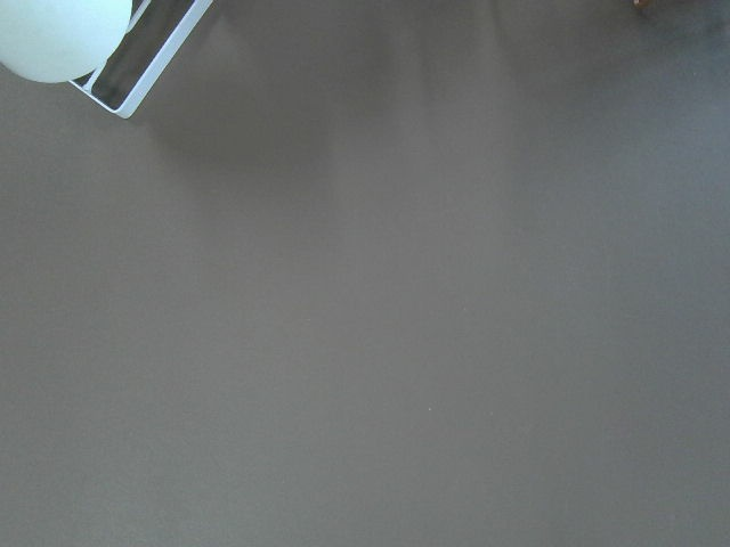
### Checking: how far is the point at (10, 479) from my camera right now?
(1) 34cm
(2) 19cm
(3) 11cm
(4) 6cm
1

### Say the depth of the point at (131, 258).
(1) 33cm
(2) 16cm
1

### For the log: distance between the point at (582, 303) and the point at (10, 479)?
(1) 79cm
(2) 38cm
2

